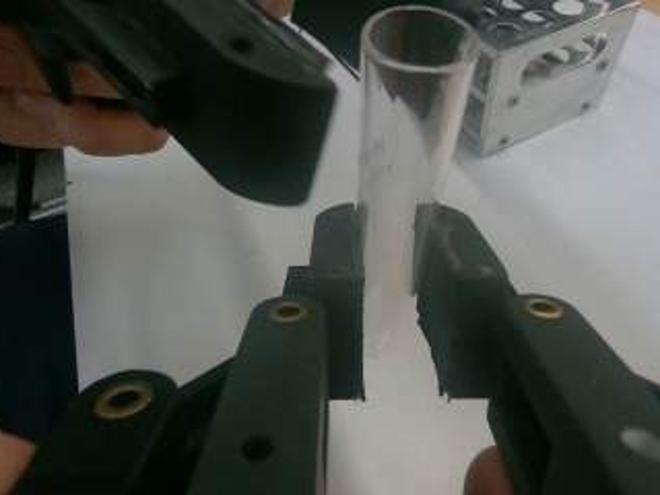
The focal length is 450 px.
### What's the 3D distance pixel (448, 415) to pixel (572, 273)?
Roughly 0.104 m.

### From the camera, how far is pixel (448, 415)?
Roughly 0.198 m.

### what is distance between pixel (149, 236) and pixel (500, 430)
Roughly 0.260 m.

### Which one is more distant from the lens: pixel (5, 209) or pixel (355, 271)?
Pixel (5, 209).

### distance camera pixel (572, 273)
Roughly 0.232 m.

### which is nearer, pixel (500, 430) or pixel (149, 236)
Pixel (500, 430).

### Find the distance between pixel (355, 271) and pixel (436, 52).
Roughly 0.038 m.

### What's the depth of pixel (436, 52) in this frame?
Roughly 0.070 m.

